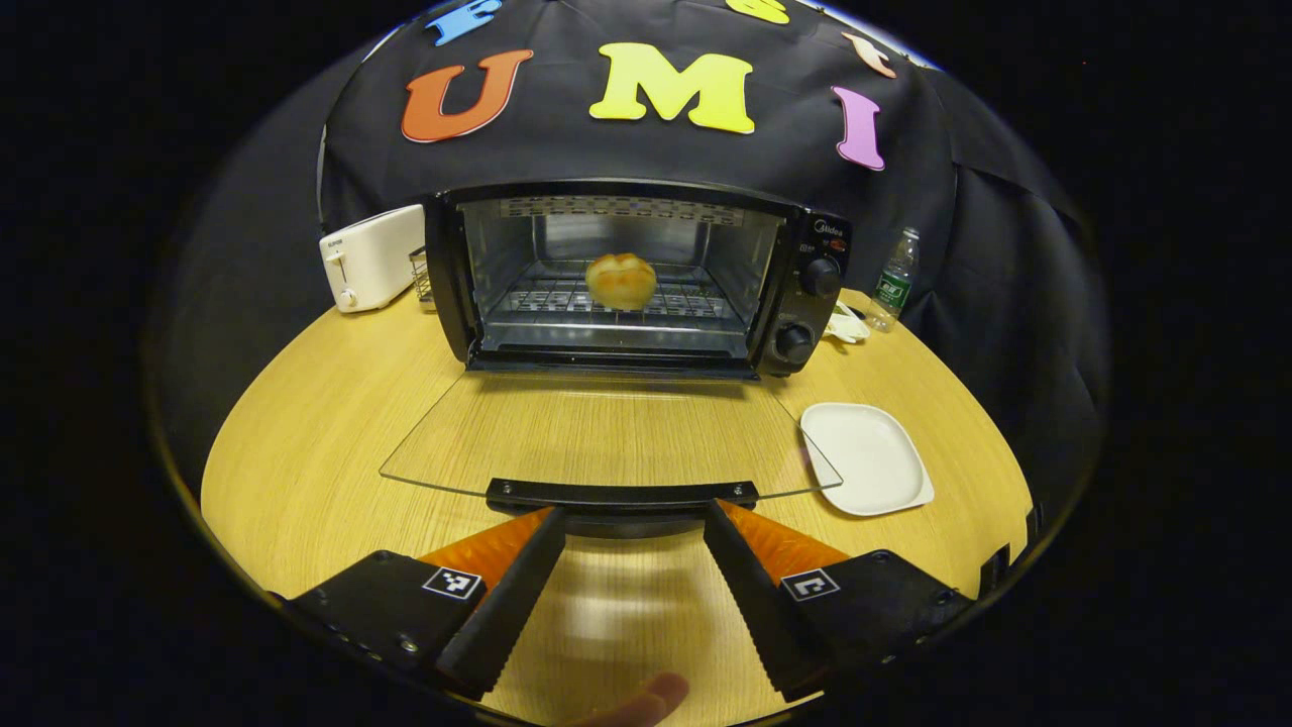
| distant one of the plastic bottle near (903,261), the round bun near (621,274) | The plastic bottle |
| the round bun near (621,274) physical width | 6 cm |
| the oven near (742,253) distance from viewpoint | 27 cm |
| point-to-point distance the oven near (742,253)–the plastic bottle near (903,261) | 32 cm |
